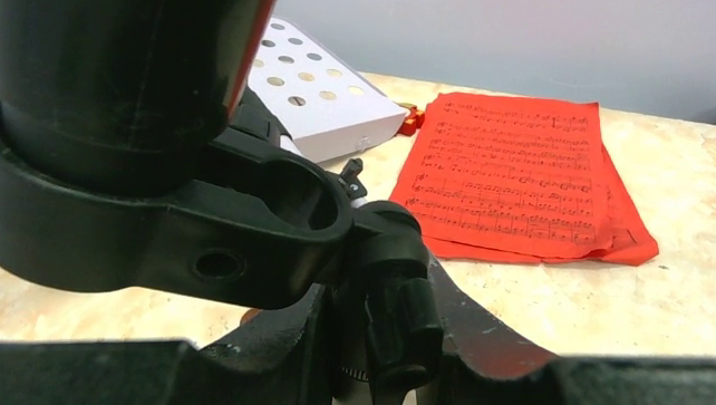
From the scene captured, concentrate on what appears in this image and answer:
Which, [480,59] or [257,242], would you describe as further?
[480,59]

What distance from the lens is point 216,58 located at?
0.215 feet

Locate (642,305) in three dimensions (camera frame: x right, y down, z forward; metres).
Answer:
(0.224, 0.081, 0.369)

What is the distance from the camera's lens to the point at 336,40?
800mm

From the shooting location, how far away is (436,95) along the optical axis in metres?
0.665

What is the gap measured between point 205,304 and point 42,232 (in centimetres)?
34.5

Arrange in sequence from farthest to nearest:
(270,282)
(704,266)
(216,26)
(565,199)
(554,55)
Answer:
1. (554,55)
2. (565,199)
3. (704,266)
4. (270,282)
5. (216,26)

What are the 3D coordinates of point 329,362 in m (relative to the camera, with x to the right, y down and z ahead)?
(-0.006, 0.034, 0.104)

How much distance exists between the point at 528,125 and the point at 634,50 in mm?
196

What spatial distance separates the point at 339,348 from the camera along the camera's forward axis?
0.344 ft

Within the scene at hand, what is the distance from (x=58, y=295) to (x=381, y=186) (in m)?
0.309

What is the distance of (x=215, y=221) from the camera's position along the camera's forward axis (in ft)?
0.247

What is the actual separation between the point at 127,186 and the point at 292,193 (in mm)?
30

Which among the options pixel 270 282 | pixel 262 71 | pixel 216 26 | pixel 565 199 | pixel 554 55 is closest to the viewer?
pixel 216 26

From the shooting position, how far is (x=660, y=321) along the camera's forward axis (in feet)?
1.168

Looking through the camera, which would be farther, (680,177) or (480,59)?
(480,59)

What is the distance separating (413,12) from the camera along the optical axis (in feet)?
2.352

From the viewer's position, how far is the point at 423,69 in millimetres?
765

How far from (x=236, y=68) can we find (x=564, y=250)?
40.2 centimetres

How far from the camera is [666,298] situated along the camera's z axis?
0.373 metres

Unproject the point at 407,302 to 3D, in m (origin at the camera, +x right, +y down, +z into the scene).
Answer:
(0.009, 0.018, 0.087)

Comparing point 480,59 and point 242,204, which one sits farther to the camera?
point 480,59

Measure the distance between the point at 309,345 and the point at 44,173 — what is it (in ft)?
0.154
